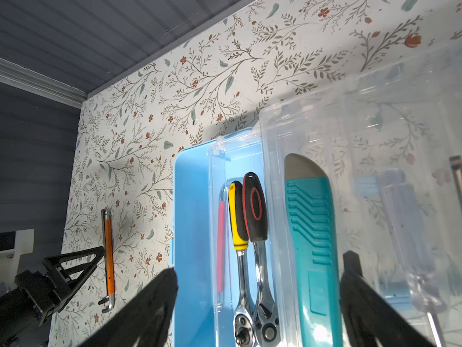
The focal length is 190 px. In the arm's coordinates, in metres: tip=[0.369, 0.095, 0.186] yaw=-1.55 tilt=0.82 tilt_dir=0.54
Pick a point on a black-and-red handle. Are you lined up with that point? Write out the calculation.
Black-and-red handle: pixel (255, 216)
Where the gripper would land if lowered vertically: (296, 255)
Offset right in the image ≈ -0.044 m
Offset up in the image ≈ 0.029 m
Image right, in the arm's axes = (cos(yaw), sin(yaw)) = (cos(-1.55), sin(-1.55)) = (0.021, -1.000)
Image up, in the arm's axes = (-sin(yaw), cos(yaw)) = (1.000, 0.021)
Move = offset right · image right + offset up · image up = -0.044 · (0.021, -1.000) + 0.029 · (1.000, 0.021) = (0.028, 0.045) m
Target = tip + move = (0.369, 0.095) + (0.028, 0.045) = (0.397, 0.140) m
Length of the move = √(0.028² + 0.045²) = 0.053 m
Lined up (within 0.02 m)? 0.053 ≥ 0.02, so no
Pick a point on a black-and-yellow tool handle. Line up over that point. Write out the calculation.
Black-and-yellow tool handle: pixel (240, 235)
Where the gripper would land if lowered vertically: (296, 255)
Offset right in the image ≈ -0.065 m
Offset up in the image ≈ 0.010 m
Image right, in the arm's axes = (cos(yaw), sin(yaw)) = (cos(-1.55), sin(-1.55)) = (0.021, -1.000)
Image up, in the arm's axes = (-sin(yaw), cos(yaw)) = (1.000, 0.021)
Move = offset right · image right + offset up · image up = -0.065 · (0.021, -1.000) + 0.010 · (1.000, 0.021) = (0.009, 0.065) m
Target = tip + move = (0.369, 0.095) + (0.009, 0.065) = (0.378, 0.160) m
Length of the move = √(0.009² + 0.065²) = 0.066 m
Lined up before the move (within 0.02 m)? 0.066 ≥ 0.02, so no
